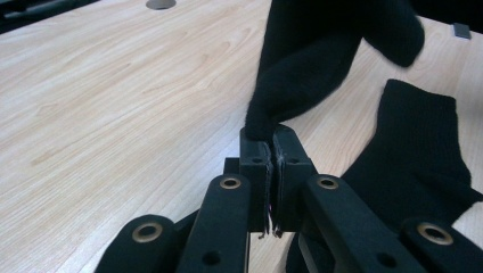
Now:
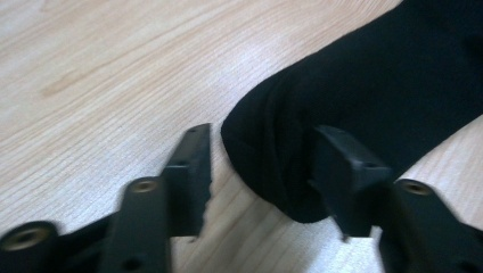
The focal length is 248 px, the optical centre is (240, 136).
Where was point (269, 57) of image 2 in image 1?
[178, 127]
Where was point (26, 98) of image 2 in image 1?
[21, 167]
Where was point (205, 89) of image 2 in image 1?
[136, 150]
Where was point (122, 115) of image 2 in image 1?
[82, 170]
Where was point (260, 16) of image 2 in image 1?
[174, 104]
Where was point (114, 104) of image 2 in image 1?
[77, 164]
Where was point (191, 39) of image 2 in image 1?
[130, 122]
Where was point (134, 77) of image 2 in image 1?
[92, 148]
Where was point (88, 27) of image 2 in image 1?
[65, 122]
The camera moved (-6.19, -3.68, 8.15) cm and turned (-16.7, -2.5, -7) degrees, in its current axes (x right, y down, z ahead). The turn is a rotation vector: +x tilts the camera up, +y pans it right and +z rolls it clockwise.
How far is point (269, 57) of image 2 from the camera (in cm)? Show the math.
In image 1: (178, 127)
Lens distortion: small
Corrected for the turn = (178, 127) rotated by (16.7, 2.5, 7) degrees = (192, 45)
Parallax in x = 192 - 269 = -77 px
Pixels from centre = 192 - 240 = -48 px
Depth = (focal length * move right - pixels from centre * move ahead) / parallax = (248 * (-6.19) - (-48) * 8.15) / (-77) = (-1535.12 - (-391.2)) / (-77) = -1143.92 / (-77) = 14.9 cm
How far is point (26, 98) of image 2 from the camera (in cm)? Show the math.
In image 1: (21, 167)
Lens distortion: small
Corrected for the turn = (21, 167) rotated by (16.7, 2.5, 7) degrees = (37, 68)
Parallax in y = 68 - 98 = -30 px
Pixels from centre = 68 - 136 = -68 px
Depth = (focal length * move down - pixels from centre * move ahead) / parallax = (248 * (-3.68) - (-68) * 8.15) / (-30) = (-912.64 - (-554.2)) / (-30) = -358.44 / (-30) = 11.9 cm
